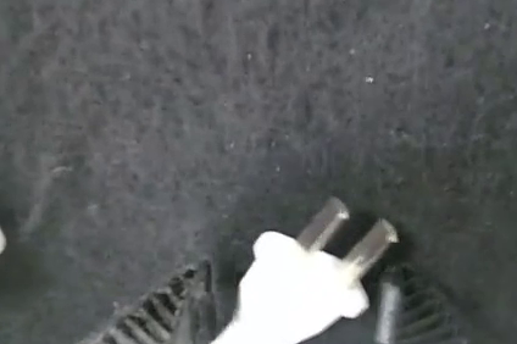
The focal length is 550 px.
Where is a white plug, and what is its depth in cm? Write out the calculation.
Position in the image: (296, 289)
Endpoints: (261, 234), (314, 335)
Size in the image = sqrt((314 - 261)^2 + (335 - 234)^2) = 114 px
Physical size: about 2.4 cm
Depth = focal length * physical size / size in the image = 550 * 2.4 / 114 = 11.6 cm
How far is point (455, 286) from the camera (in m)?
0.11
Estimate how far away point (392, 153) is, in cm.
10.8
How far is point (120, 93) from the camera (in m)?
0.11
